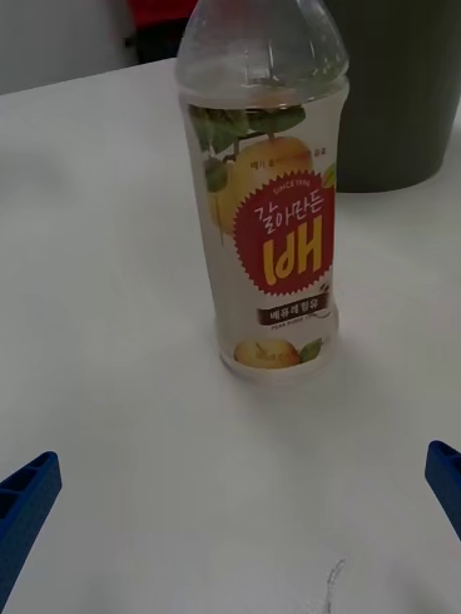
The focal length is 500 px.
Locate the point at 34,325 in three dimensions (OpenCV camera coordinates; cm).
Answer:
(-12.6, 1.2, 31.8)

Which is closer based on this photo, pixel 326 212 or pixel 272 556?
pixel 272 556

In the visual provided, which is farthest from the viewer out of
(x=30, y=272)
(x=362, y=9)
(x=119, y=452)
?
(x=30, y=272)

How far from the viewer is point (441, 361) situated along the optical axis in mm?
263

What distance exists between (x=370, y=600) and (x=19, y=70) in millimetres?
1260

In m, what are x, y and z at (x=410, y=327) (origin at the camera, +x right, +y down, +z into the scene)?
(0.106, 0.012, 0.287)

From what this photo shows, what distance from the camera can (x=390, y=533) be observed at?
18.9 cm

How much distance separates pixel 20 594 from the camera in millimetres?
182

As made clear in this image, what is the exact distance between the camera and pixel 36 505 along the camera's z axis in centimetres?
12.2

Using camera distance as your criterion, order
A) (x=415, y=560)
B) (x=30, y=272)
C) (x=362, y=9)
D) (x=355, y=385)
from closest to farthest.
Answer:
(x=415, y=560), (x=355, y=385), (x=362, y=9), (x=30, y=272)

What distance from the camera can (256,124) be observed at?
17.6cm

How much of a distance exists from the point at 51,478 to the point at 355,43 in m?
0.347

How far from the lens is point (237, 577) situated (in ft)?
0.591

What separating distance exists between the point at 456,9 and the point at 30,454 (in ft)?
1.289

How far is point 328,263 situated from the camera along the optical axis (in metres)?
0.224

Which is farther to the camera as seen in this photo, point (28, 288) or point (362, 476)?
point (28, 288)

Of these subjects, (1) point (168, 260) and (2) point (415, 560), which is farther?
(1) point (168, 260)

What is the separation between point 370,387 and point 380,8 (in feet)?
0.845

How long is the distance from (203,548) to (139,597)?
0.029m

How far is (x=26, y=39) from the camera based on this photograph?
43.61 inches

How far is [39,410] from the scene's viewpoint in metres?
0.258

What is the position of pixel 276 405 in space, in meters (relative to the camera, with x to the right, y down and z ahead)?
(0.023, 0.050, 0.248)

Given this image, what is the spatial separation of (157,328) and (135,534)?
0.441ft
